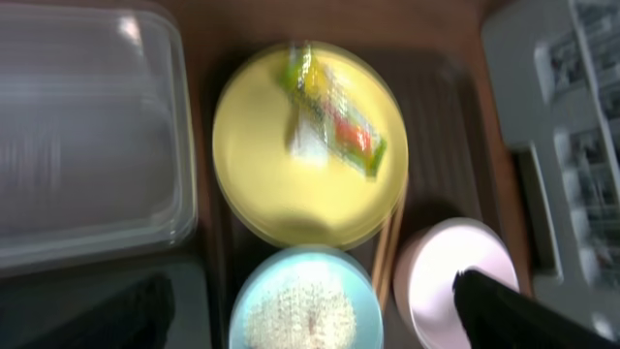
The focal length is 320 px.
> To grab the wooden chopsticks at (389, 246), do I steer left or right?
Right, judging by the image.
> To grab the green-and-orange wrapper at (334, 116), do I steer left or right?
Right, judging by the image.
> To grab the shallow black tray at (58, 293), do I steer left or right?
Left, judging by the image.
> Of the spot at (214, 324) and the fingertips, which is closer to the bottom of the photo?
The spot at (214, 324) is nearer the bottom of the photo than the fingertips.
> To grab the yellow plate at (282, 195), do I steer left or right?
Left, judging by the image.
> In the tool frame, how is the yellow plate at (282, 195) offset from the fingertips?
In the gripper's own frame, the offset from the fingertips to the yellow plate at (282, 195) is 0.027 meters to the left, 0.071 meters down and 0.180 meters forward.
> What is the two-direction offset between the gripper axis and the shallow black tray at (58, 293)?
It's 0.188 meters to the left and 0.108 meters down.
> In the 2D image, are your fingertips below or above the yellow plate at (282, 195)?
The fingertips appear below the yellow plate at (282, 195) in the 2D image.
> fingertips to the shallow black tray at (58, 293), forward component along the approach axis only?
Roughly 0.097 meters ahead of the tips.
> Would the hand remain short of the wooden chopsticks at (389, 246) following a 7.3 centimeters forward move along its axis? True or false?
True.
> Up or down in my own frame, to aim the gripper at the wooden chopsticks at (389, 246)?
To aim directly at the wooden chopsticks at (389, 246), the end effector must shift, in its own frame, down.
